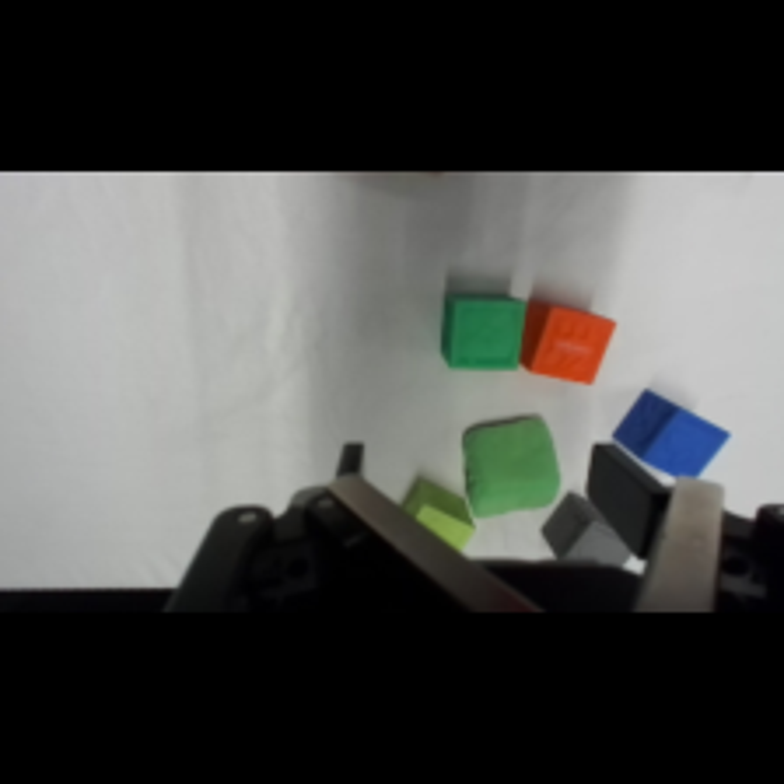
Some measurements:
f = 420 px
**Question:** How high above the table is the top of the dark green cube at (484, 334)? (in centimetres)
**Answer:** 5.0 centimeters.

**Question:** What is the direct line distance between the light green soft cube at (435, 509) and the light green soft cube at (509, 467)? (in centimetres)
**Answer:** 7.6 centimeters.

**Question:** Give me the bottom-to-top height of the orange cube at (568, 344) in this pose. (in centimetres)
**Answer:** 5.3 centimeters.

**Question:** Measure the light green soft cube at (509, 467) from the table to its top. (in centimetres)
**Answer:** 4.9 centimeters.

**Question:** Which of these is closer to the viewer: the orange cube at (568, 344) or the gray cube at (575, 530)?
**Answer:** The orange cube.

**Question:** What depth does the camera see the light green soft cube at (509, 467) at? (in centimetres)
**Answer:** 37.9 centimeters.

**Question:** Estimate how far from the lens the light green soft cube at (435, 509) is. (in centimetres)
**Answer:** 38.0 centimeters.

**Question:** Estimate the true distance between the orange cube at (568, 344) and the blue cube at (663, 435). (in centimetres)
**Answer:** 12.5 centimeters.

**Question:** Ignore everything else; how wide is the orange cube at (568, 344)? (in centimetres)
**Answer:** 6.0 centimeters.

